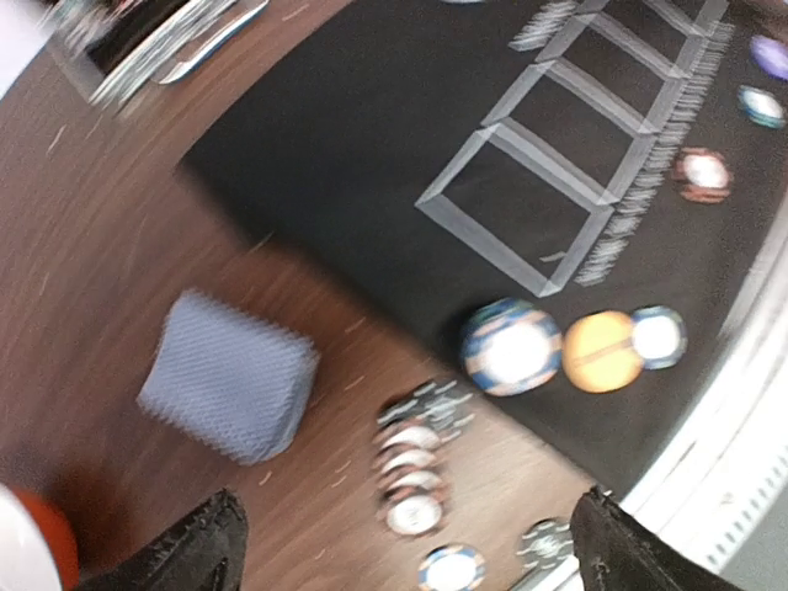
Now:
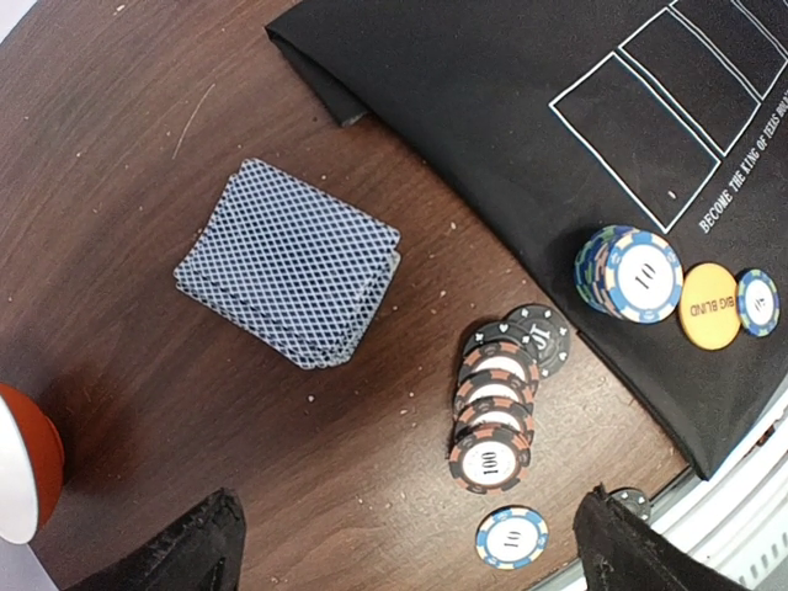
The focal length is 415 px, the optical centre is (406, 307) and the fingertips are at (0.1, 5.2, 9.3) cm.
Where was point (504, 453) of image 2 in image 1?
[426, 506]
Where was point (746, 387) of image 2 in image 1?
[650, 417]
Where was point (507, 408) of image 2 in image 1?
[425, 468]
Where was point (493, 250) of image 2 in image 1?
[394, 338]
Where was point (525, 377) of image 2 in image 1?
[436, 440]
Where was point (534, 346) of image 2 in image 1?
[442, 413]
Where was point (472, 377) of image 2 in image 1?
[387, 449]
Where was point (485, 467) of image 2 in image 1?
[412, 519]
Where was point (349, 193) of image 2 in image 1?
[268, 308]
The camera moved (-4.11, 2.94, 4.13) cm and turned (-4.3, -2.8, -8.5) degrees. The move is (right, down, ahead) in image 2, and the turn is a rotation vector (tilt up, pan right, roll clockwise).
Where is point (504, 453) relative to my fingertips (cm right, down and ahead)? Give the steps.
Same point in image 1: (426, 506)
Lens distortion: too large to triangulate
Estimated depth: about 18.8 cm
Right of the camera: about 4.7 cm
Down from the camera: about 7.1 cm
Offset = (right, down, depth) - fingertips = (4.7, 7.1, 18.8) - (0.1, 5.2, 9.3) = (4.6, 1.9, 9.5) cm
Between the fingers? no
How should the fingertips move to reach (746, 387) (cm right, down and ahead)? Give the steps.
Same point in image 1: (650, 417)
Lens distortion: too large to triangulate
Estimated depth: about 18.3 cm
Right of the camera: about 19.9 cm
Down from the camera: about 4.7 cm
Offset = (right, down, depth) - fingertips = (19.9, 4.7, 18.3) - (0.1, 5.2, 9.3) = (19.8, -0.5, 9.0) cm
Between the fingers? no
